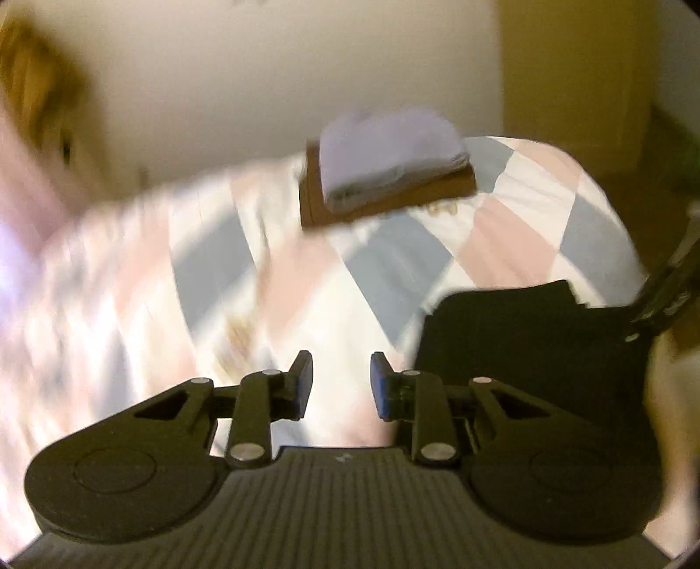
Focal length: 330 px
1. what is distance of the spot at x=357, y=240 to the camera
Approx. 43.6 centimeters.
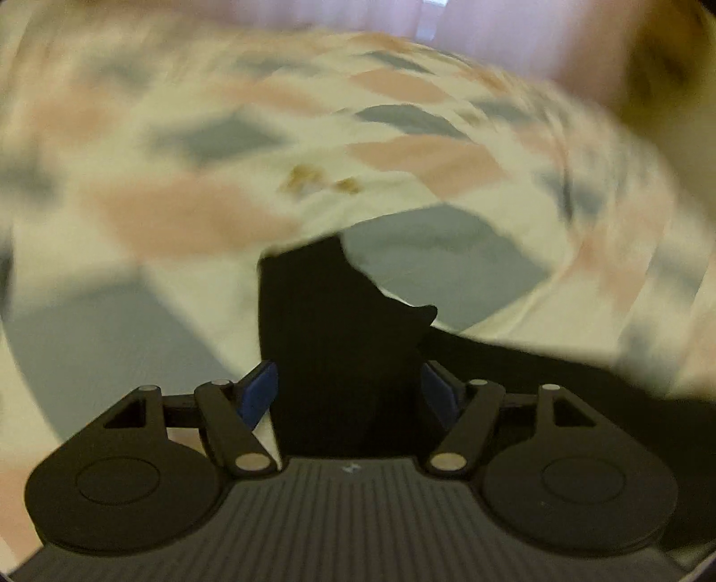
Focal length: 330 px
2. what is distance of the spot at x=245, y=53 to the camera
Approx. 46.0 centimeters.
